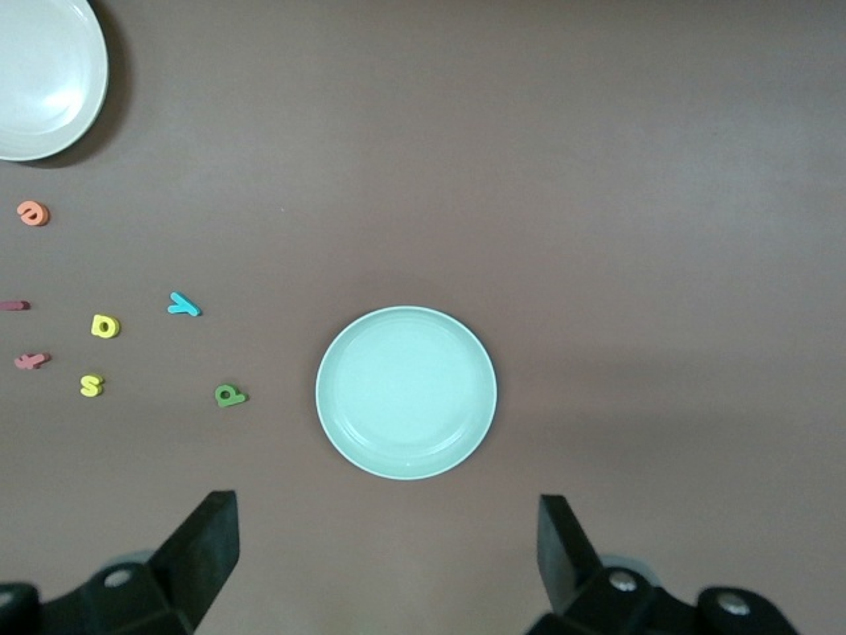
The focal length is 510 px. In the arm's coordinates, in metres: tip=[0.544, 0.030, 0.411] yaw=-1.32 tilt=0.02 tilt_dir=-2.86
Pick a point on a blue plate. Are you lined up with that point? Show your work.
Blue plate: pixel (406, 380)
Going straight down, the gripper lands at: (412, 324)
Gap right in the picture: about -0.008 m
Gap up in the picture: about -0.065 m
Picture right, in the arm's axes = (cos(yaw), sin(yaw)) = (cos(-1.32), sin(-1.32)) = (0.248, -0.969)
Picture up, in the arm's axes = (-sin(yaw), cos(yaw)) = (0.969, 0.248)
Move = gap right * picture right + gap up * picture up = -0.008 * (0.248, -0.969) + (-0.065) * (0.969, 0.248) = (-0.065, -0.008) m
Goal = tip + move = (0.544, 0.030) + (-0.065, -0.008) = (0.479, 0.022) m
Distance to move = sqrt((-0.065)^2 + (-0.008)^2) = 0.065 m
Lined up (within 0.02 m)? 0.065 >= 0.02, so no
